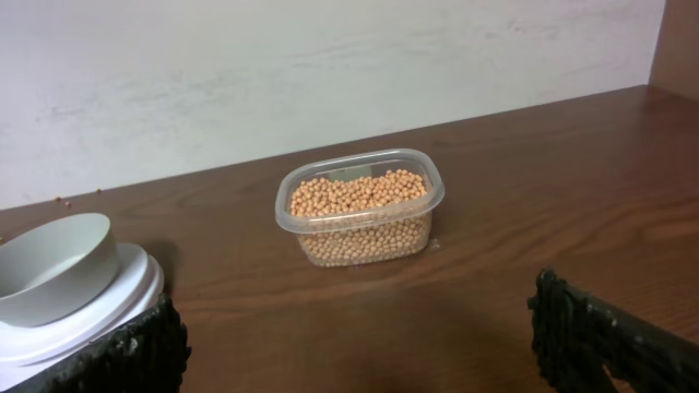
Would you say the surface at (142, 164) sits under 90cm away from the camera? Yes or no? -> yes
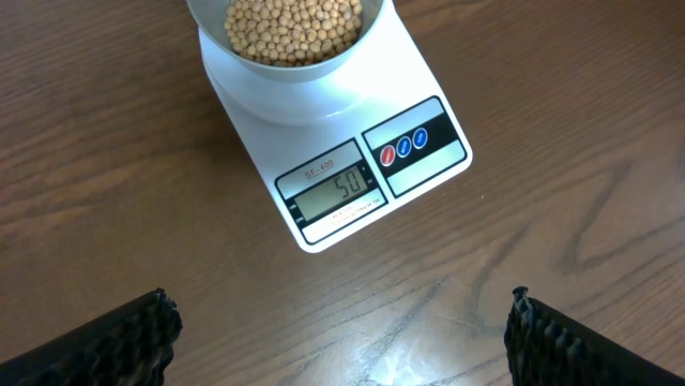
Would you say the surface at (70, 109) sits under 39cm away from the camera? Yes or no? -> yes
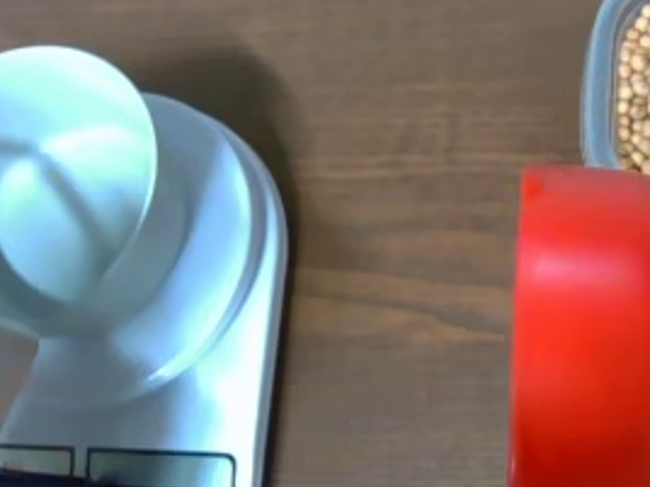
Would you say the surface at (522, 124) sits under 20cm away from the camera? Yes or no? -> no
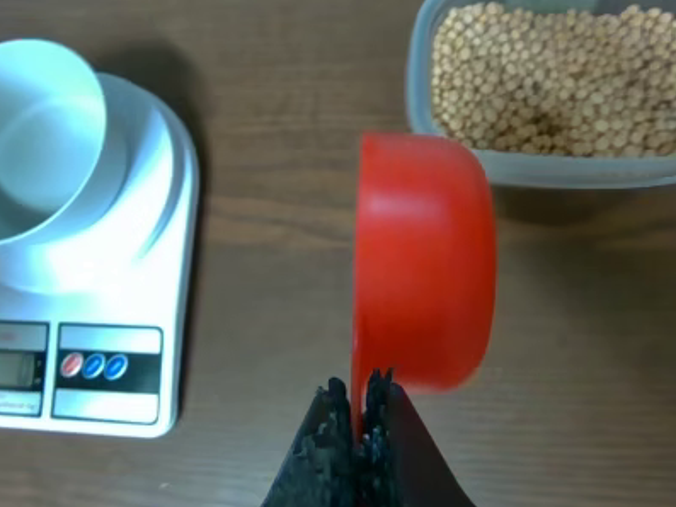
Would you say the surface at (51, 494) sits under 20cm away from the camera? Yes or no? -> no
